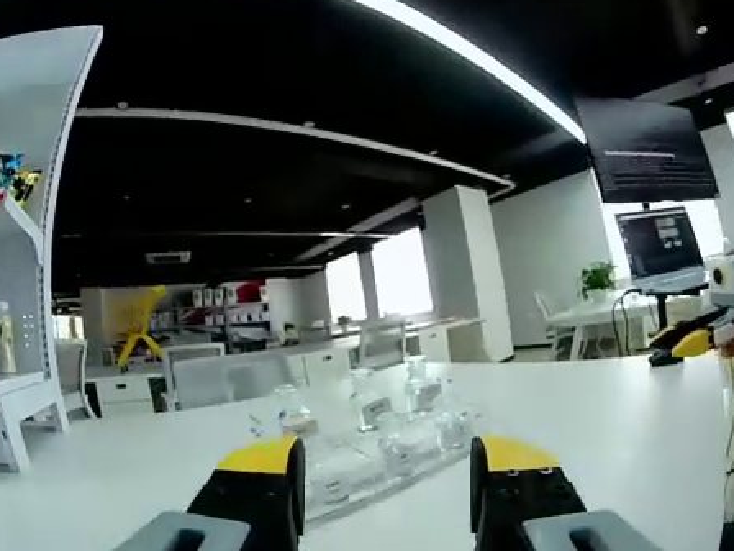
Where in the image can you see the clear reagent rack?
(384, 471)

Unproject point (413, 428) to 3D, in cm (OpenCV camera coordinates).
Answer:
(6.5, 22.0, 46.0)

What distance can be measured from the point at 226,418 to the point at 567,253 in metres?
5.104

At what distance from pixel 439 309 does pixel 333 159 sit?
258.5cm

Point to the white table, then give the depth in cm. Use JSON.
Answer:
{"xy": [621, 446], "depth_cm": 32.9}

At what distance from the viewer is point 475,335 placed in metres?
4.311

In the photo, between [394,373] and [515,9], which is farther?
[515,9]

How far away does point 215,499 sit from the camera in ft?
0.217

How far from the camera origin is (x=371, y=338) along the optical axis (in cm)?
290.5

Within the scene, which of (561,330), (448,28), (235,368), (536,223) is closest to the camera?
(235,368)

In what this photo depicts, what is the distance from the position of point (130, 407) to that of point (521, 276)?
5.424 m

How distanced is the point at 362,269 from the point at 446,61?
4.028 meters

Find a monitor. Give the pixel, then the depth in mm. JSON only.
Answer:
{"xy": [661, 243], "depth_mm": 809}

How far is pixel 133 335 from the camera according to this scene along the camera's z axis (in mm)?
2036

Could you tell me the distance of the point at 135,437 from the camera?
2.099ft

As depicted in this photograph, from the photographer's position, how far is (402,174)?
4399 millimetres

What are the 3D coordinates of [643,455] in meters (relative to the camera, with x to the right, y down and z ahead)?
(0.339, 0.227, 0.284)

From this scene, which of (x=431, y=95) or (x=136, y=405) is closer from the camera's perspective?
(x=136, y=405)

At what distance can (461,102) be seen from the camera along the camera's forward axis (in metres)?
3.016

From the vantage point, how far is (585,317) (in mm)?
2025
